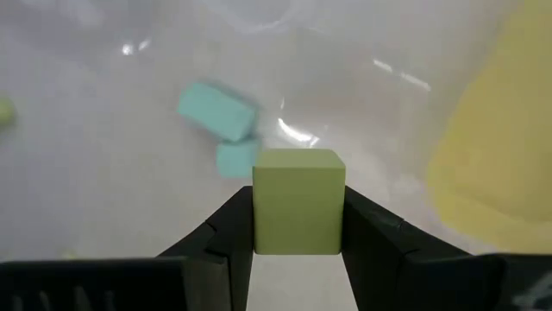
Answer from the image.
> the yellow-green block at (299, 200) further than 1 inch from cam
Yes
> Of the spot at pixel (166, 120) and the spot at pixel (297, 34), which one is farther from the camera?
spot at pixel (166, 120)
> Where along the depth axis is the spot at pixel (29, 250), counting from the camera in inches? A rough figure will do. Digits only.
15
